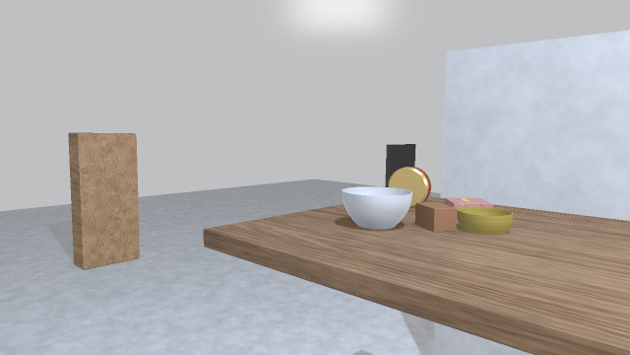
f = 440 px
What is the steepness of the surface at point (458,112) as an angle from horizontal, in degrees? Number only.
90
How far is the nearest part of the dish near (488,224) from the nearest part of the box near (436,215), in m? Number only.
0.010
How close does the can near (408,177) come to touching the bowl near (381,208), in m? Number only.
0.138
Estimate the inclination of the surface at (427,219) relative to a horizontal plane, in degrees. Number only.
90
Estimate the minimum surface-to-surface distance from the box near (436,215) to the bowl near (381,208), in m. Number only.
0.014
